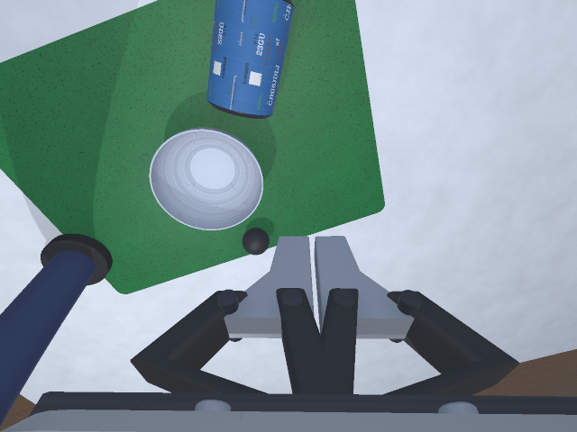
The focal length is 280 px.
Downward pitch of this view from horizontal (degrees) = 58
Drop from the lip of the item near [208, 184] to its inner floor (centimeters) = 5.0
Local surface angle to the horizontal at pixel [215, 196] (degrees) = 34
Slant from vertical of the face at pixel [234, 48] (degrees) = 69
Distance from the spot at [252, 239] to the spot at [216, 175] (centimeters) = 10.5
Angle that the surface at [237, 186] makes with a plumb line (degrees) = 55
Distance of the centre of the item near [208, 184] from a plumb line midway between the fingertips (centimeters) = 12.1
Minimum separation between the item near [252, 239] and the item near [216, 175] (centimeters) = 4.1
